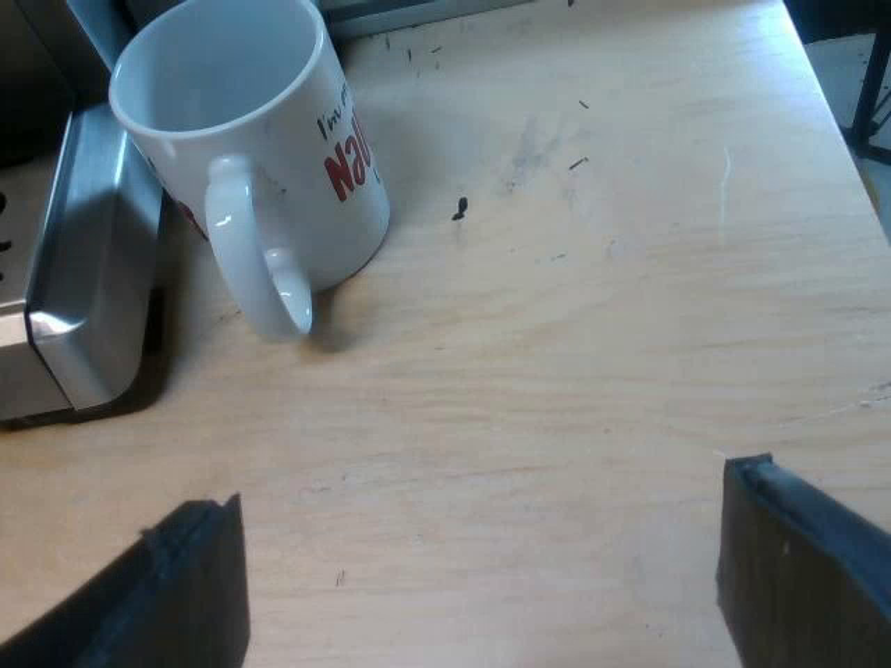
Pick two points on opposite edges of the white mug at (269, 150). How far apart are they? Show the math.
Actual size ≈ 7.4 cm
Edges: (184, 206), (351, 97)
Size in the image = √((351 − 184)² + (206 − 97)²) = 199 px
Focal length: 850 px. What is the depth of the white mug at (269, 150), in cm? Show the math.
Depth = focal length × actual size ÷ size in the image = 850 × 7.4 ÷ 199 = 31.6 cm
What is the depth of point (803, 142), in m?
0.357
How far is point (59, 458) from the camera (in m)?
0.342
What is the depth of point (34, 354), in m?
0.311
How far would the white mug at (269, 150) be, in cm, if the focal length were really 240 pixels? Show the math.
Depth = focal length × actual size ÷ size in the image = 240 × 7.4 ÷ 199 = 8.9 cm
